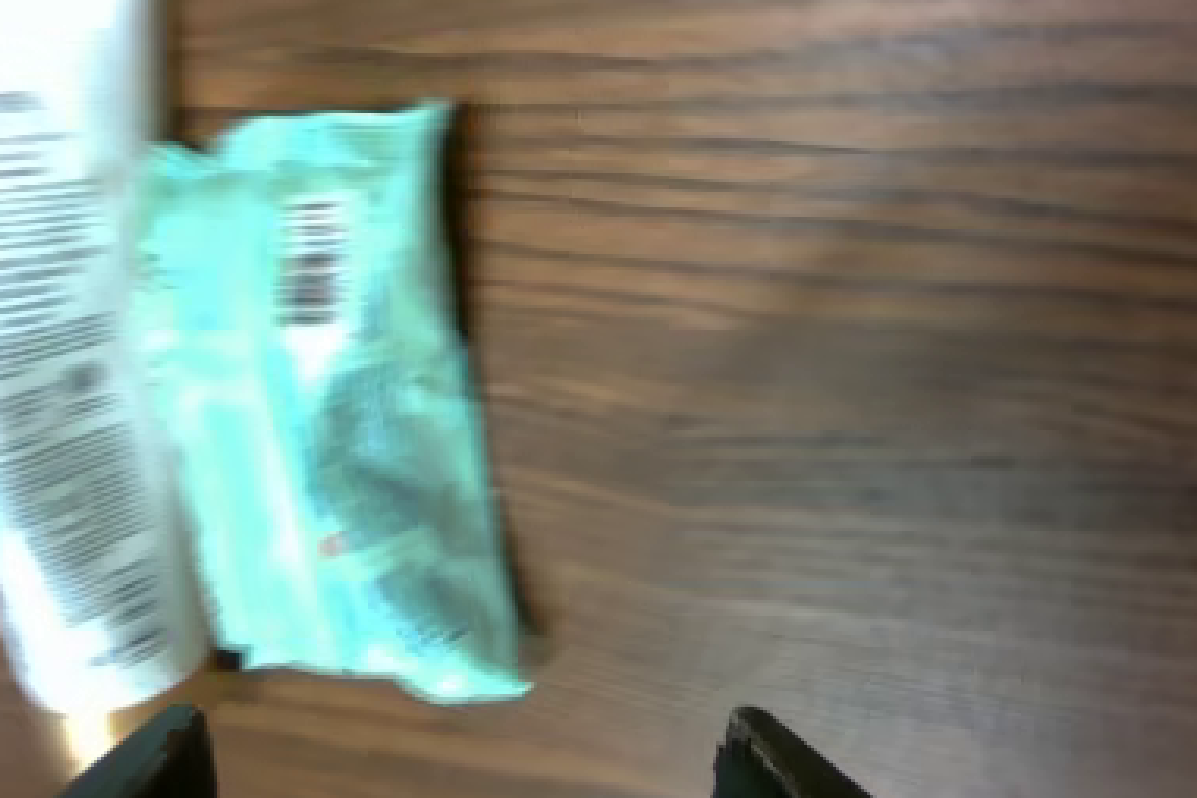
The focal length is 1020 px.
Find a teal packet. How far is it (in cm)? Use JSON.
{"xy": [296, 293], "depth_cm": 19.3}
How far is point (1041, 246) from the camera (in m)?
0.154
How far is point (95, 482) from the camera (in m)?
0.239
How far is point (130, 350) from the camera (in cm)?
23.7
